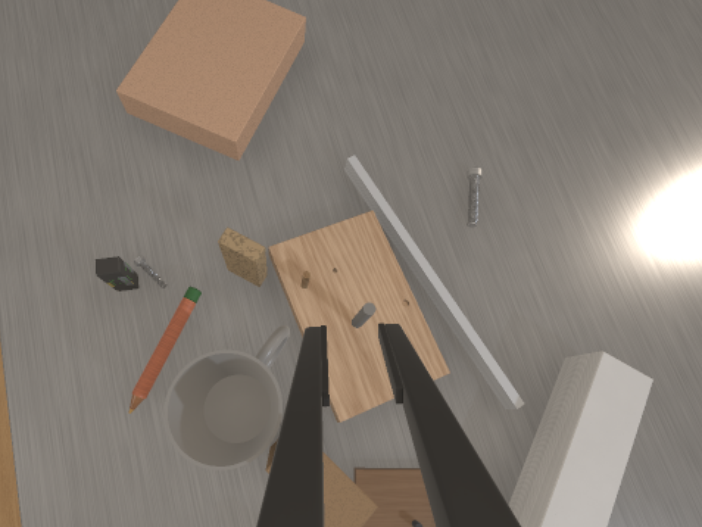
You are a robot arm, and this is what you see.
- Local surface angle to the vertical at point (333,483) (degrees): 90
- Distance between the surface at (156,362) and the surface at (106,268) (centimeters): 9.1
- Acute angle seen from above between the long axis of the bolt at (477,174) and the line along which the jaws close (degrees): 80
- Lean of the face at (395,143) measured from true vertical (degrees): 90
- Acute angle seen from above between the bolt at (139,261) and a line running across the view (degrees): 43
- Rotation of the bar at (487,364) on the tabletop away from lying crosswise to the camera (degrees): 57
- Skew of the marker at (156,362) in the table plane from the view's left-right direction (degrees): 68
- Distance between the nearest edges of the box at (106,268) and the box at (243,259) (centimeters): 8.4
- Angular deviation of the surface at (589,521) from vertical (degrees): 90
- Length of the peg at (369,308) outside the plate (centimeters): 5.8
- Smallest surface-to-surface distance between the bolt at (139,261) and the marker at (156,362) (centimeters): 2.0
